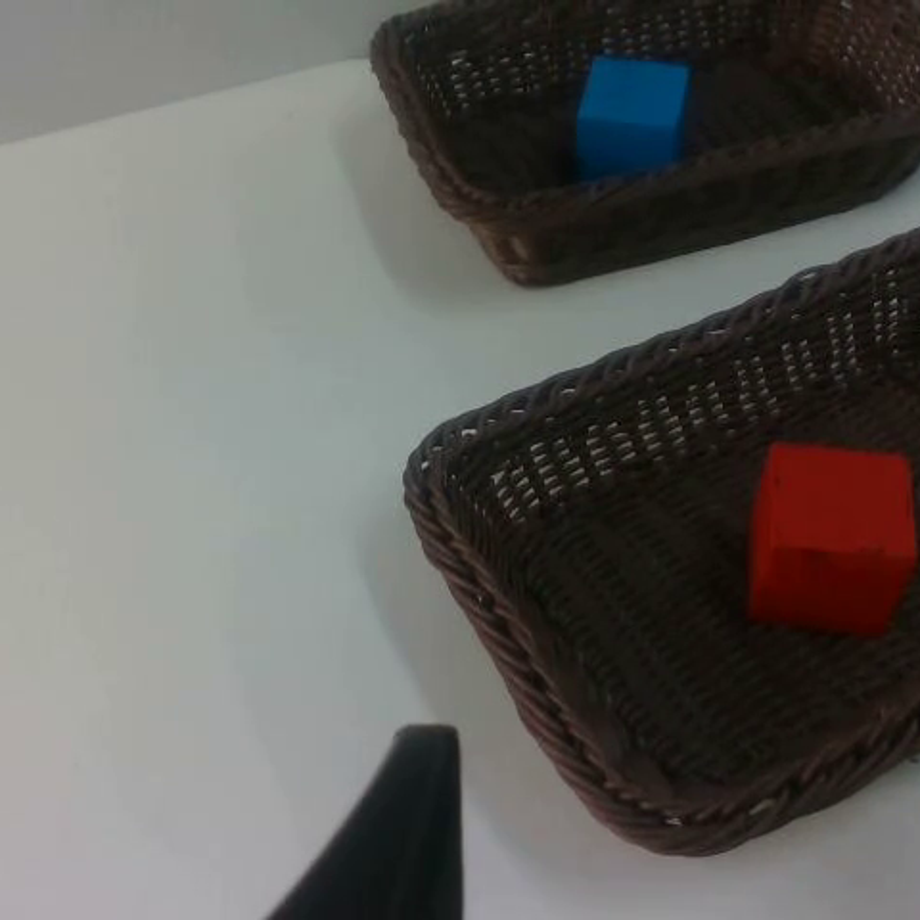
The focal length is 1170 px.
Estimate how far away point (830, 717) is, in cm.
42.7
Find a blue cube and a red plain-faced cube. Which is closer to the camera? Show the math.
Blue cube: at (631, 110), depth ≈ 58.0 cm
Red plain-faced cube: at (832, 537), depth ≈ 41.5 cm
Depths: 41.5 < 58.0
Closer to the camera: red plain-faced cube
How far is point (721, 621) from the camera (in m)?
0.456
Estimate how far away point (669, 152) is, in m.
0.583
